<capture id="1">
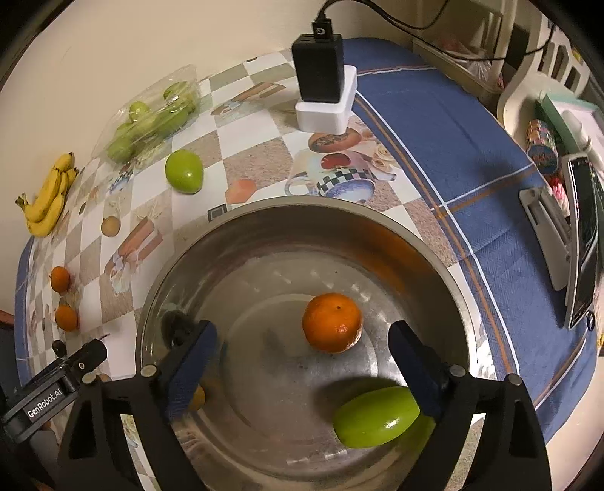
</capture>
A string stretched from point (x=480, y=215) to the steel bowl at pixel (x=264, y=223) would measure 18.7 centimeters.
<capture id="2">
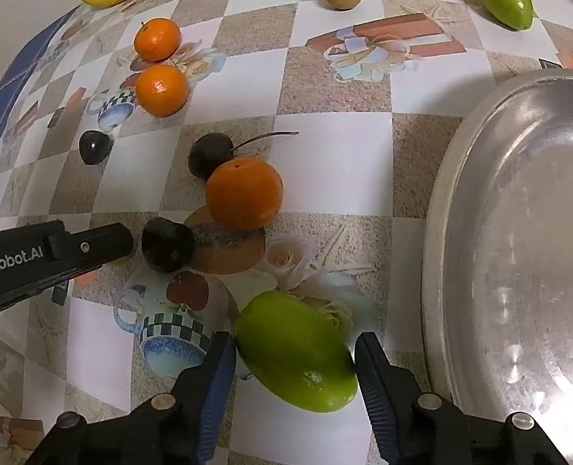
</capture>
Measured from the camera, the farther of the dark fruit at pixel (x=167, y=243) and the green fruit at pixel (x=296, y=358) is the dark fruit.
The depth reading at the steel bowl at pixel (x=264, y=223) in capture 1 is 15.9 centimeters.
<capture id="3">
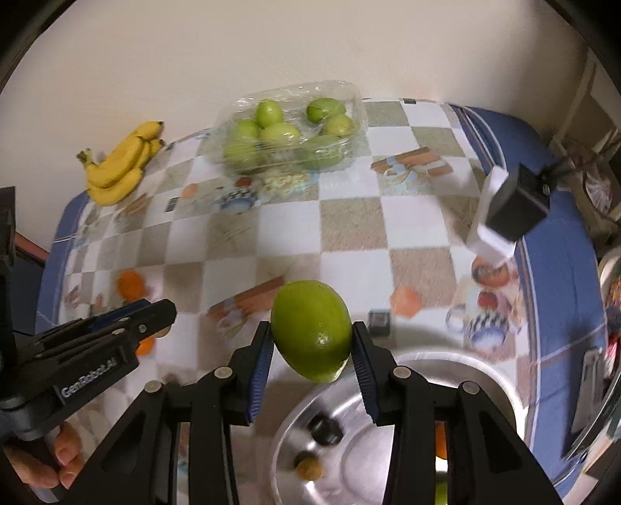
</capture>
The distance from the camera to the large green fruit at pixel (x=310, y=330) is 10.1 centimeters.
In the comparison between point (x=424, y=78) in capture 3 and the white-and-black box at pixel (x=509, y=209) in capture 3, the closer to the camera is the white-and-black box at pixel (x=509, y=209) in capture 3.
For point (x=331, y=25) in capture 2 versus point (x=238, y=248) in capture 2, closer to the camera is point (x=238, y=248) in capture 2.
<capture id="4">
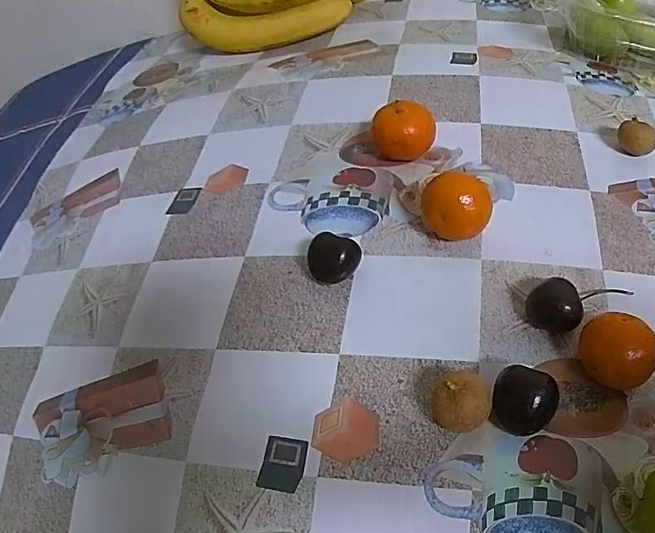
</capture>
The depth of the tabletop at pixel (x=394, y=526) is 18.5 centimeters.
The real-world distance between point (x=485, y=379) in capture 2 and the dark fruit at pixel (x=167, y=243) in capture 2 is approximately 16.3 centimeters.
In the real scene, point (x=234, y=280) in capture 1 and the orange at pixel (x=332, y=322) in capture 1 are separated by 8.6 centimeters, point to point.
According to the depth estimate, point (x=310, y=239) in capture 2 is 15.7 centimeters from the camera.
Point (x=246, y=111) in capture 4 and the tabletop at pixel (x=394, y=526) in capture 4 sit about 32.9 centimeters from each other.
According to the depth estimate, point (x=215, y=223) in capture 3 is 27.0 centimeters from the camera.
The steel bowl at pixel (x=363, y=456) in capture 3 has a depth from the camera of 16.3 centimeters.
